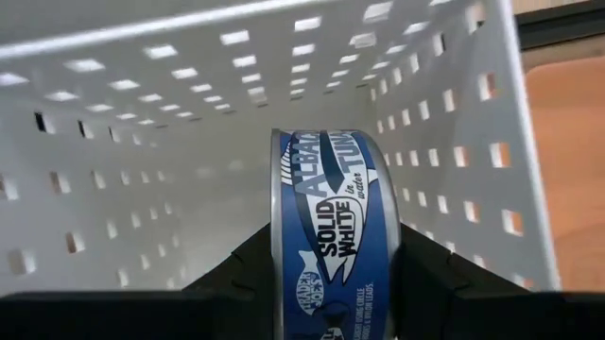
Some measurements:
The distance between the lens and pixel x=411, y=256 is 7.5 cm.
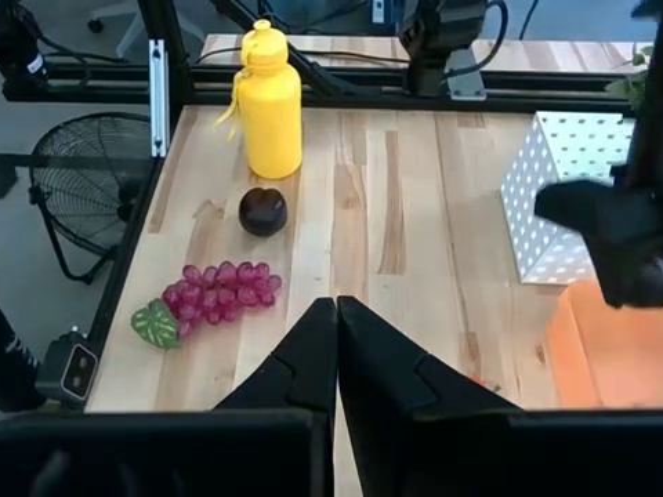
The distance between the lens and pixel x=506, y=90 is 68.2 cm.
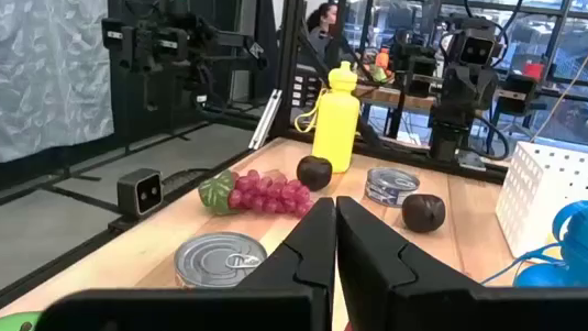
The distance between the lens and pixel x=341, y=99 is 60.9 cm.
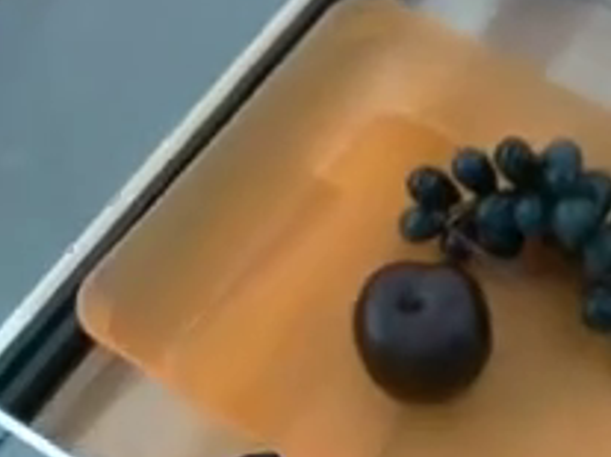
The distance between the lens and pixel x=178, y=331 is 42.9 cm.
